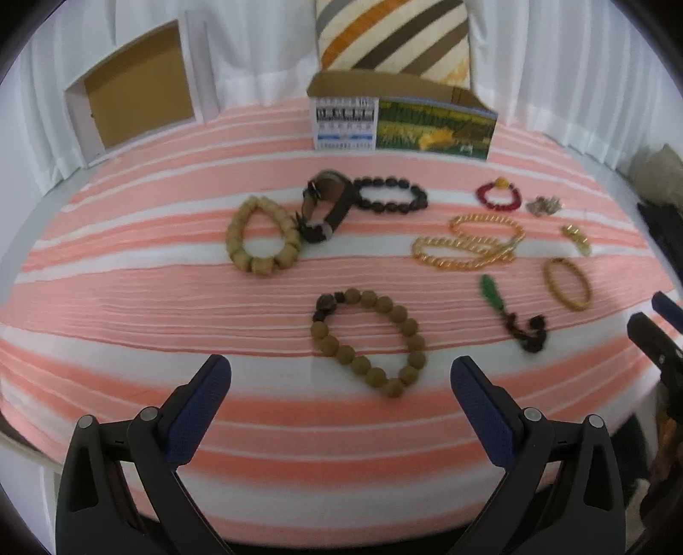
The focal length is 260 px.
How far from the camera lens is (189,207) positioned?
0.26 metres

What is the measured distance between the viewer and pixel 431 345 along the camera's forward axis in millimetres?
157

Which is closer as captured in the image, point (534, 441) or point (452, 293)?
point (534, 441)

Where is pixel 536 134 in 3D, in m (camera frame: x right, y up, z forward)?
(0.599, 0.450, 0.536)

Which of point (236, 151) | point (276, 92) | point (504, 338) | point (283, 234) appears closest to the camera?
point (504, 338)

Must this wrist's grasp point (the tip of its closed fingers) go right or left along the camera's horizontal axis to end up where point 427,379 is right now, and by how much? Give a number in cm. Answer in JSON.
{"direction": "right", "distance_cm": 5.2}

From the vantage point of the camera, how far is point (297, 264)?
200 millimetres

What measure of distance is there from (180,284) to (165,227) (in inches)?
3.90

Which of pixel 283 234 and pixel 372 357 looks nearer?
pixel 372 357

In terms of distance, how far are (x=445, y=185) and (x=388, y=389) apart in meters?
0.25

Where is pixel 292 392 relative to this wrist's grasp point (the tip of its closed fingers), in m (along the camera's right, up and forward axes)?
(-0.026, -0.028, 0.009)

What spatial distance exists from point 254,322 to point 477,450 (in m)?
0.16

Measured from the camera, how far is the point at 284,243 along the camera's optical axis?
0.709ft

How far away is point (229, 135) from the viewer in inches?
15.70

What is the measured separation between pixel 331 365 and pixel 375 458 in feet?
0.20

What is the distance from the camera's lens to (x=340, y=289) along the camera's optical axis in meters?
0.19

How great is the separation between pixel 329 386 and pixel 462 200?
24.0cm

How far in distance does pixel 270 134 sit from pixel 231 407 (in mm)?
414

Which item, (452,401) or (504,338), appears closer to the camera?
(452,401)

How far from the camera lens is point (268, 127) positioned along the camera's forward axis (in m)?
0.41

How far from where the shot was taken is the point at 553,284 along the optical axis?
0.19 meters

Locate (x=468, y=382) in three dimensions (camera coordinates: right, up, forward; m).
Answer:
(0.048, -0.037, 0.085)

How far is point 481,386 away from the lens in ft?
0.25

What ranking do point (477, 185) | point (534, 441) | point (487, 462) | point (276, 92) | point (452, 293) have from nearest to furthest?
point (534, 441), point (487, 462), point (452, 293), point (477, 185), point (276, 92)

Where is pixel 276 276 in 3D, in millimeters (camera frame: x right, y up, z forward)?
(-47, 4, 193)

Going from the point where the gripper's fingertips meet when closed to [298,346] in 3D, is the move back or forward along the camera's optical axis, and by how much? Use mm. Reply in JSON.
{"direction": "forward", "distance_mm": 27}

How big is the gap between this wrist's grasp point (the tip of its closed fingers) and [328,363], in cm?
2.5
